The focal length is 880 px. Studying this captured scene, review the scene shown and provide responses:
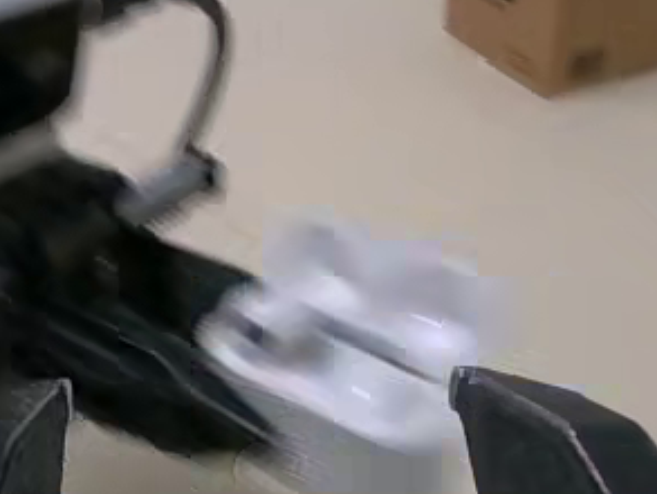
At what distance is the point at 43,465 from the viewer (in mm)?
84

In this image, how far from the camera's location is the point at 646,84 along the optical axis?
0.645 metres

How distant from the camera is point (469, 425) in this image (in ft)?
0.342

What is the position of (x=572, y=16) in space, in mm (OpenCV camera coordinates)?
(153, -145, 600)

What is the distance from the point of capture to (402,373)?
0.560 feet

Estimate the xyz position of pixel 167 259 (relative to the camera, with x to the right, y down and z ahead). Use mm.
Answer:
(-43, 3, 233)

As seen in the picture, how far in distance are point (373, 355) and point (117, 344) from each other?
0.065 metres

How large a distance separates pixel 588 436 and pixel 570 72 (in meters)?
0.575

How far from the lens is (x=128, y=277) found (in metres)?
0.230

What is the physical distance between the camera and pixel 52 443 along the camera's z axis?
3.55 inches

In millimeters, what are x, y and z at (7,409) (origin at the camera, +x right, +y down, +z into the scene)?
(-31, 16, 81)

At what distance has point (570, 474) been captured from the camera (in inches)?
3.03

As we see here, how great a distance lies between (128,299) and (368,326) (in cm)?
7.7

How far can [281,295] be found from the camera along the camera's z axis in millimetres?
186

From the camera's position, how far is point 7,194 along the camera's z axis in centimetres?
22.4

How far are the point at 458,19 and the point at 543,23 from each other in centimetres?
9.4

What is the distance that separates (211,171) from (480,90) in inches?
16.33
